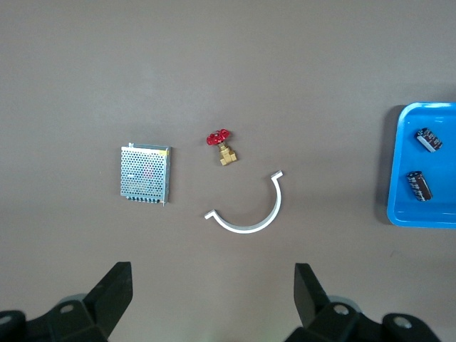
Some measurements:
If we only count the gripper's forward direction, how far is the red-handled brass valve at (x=216, y=138) from the fingertips?
16.6 in
Looking at the wrist camera feed, what's the up/down separation between the red-handled brass valve at (x=216, y=138) and the gripper's pointing line?
up: 3.9 in
